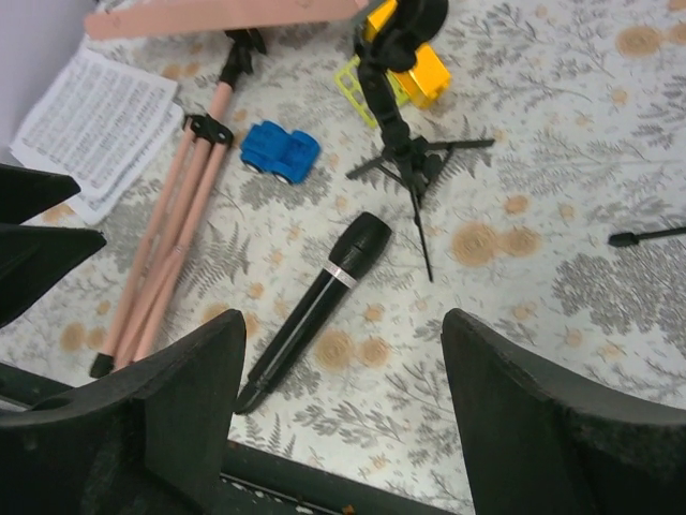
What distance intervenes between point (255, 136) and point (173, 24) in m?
0.195

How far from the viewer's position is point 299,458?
0.433m

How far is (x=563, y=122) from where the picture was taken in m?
0.459

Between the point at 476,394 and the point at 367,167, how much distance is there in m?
0.381

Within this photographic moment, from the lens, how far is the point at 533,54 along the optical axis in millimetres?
497

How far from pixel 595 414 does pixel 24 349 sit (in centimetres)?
72.0

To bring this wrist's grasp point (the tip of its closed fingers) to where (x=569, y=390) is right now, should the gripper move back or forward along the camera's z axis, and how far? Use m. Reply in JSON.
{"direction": "back", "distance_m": 0.069}

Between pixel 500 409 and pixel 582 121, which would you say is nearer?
pixel 500 409

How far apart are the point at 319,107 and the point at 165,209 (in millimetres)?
223

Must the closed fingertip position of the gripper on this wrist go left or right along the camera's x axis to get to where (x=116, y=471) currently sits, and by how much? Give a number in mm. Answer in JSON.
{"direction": "left", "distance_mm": 33}

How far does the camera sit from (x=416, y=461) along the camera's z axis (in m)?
0.397

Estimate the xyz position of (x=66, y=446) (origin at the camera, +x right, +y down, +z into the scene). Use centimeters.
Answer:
(-3.4, 2.3, 5.6)

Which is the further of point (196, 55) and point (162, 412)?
point (196, 55)

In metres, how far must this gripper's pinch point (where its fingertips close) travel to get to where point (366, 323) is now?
0.312

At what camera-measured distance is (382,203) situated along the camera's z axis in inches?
19.58

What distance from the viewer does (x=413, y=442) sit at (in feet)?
1.325

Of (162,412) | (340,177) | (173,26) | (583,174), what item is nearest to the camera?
(162,412)

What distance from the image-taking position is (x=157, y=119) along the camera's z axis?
67.1 centimetres

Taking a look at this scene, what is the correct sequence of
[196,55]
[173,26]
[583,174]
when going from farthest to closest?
[196,55]
[173,26]
[583,174]

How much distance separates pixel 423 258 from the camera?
1.508 feet

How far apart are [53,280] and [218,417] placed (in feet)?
0.728

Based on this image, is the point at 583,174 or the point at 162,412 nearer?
the point at 162,412

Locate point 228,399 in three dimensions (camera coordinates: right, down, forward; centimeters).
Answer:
(-3.2, 4.0, 13.0)

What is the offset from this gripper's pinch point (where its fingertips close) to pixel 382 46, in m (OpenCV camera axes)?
(0.025, -0.152, 0.142)

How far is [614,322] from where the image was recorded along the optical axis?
38.1cm

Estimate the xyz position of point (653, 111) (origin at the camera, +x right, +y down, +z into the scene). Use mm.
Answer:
(292, -137, 431)

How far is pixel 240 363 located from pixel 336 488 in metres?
0.325
